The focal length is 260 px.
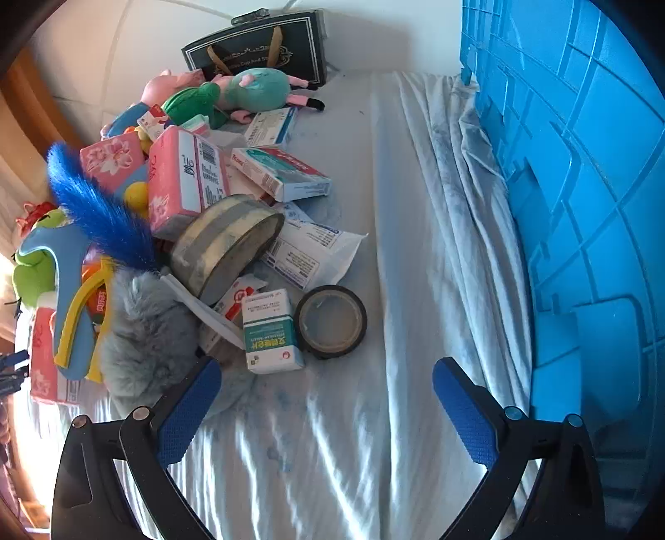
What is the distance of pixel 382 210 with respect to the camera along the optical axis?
240 mm

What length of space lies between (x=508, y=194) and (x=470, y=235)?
0.358 ft

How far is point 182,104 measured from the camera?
0.858 feet

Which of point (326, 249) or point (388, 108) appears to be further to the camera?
point (388, 108)

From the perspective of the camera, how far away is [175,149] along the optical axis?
18.3 cm

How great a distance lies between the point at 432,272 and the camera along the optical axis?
21.2 cm

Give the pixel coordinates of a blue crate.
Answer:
[582,187]

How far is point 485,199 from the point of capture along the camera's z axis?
0.788 ft

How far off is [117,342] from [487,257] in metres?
0.314

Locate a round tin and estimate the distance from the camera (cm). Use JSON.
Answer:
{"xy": [227, 245], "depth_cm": 17.9}

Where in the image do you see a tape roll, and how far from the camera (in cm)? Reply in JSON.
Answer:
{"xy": [331, 322], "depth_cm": 20.0}

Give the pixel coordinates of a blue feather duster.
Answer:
(100,216)

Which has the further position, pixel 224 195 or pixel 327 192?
pixel 327 192

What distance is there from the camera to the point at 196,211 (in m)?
0.186

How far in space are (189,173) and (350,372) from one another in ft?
0.714

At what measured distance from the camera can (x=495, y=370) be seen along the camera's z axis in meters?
0.160

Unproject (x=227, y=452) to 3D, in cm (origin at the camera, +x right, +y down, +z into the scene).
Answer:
(-8.5, 14.2, 17.0)

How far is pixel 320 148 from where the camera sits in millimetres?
305

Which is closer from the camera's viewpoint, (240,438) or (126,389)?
(126,389)

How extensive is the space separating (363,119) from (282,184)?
0.218 metres

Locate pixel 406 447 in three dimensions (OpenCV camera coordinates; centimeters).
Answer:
(5.9, 12.3, 15.7)

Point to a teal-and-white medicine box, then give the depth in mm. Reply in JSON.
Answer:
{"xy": [268, 332], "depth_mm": 177}
